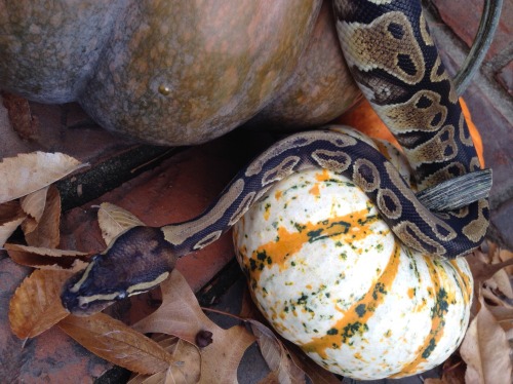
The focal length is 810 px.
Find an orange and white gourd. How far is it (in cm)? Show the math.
Position in the image: (349, 280)
Opposite edges: (250, 210), (451, 352)
Span in pixels = √((451 − 250)² + (352 − 210)²) = 246 px
True span ≈ 9.7 cm
Depth = focal length × true span / span in pixels = 810 × 9.7 / 246 = 31.9 cm
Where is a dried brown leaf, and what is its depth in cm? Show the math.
Position in the image: (117, 343)
Opposite edges: (63, 319), (172, 363)
Span in pixels = √((172 − 63)² + (363 − 319)²) = 118 px
True span ≈ 4.1 cm
Depth = focal length × true span / span in pixels = 810 × 4.1 / 118 = 28.1 cm
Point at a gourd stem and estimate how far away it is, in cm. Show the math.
Position in the image: (457, 191)
Opposite edges: (422, 202), (490, 180)
Span in pixels = √((490 − 422)² + (202 − 180)²) = 71 px
True span ≈ 3.1 cm
Depth = focal length × true span / span in pixels = 810 × 3.1 / 71 = 35.4 cm
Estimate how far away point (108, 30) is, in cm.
27.4
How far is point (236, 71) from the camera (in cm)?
28.6
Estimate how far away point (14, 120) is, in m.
0.300
